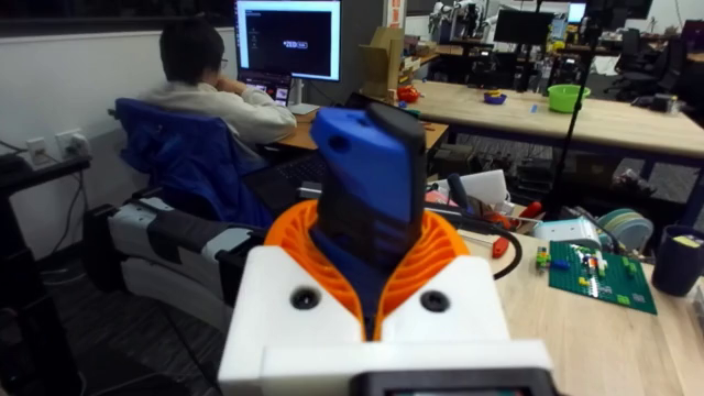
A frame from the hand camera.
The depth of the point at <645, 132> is 1.98 metres.
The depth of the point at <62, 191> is 2.00 metres.
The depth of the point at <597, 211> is 2.08 metres.
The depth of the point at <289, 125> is 1.59 metres.
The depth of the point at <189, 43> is 1.39 metres.
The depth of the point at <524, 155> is 3.06 metres.
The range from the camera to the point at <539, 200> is 2.31 metres.
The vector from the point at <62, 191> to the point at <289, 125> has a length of 1.29 metres.
